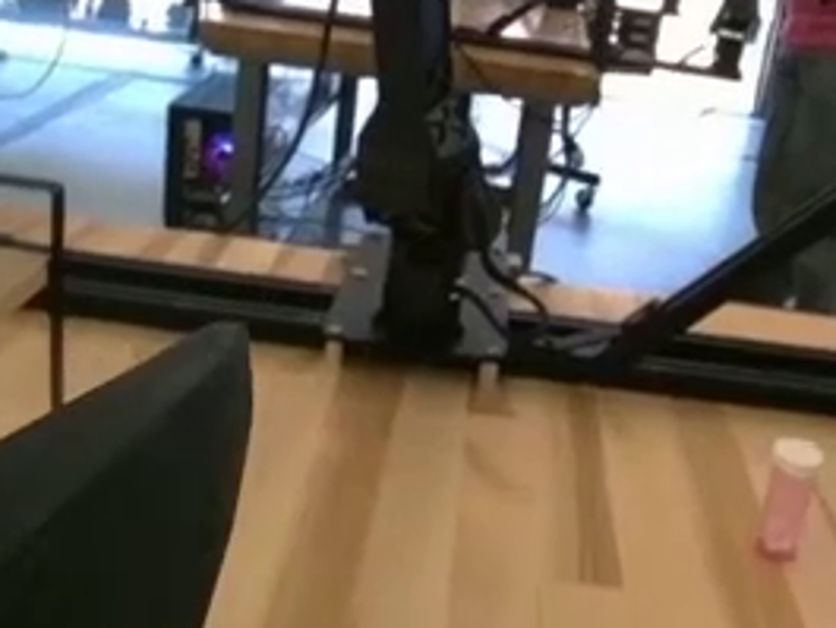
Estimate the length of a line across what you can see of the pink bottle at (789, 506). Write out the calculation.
Actual size ≈ 6.7 cm
Edges: (781, 561), (799, 439)
Apparent size = √((799 - 781)² + (561 - 439)²) = 123 px
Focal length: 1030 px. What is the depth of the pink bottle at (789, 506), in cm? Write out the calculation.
Depth = focal length × actual size / apparent size = 1030 × 6.7 / 123 = 56.1 cm
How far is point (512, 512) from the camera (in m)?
0.566
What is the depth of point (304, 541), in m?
0.519
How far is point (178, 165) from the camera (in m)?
2.703
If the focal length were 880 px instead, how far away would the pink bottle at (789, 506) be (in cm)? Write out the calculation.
Depth = focal length × actual size / apparent size = 880 × 6.7 / 123 = 47.9 cm
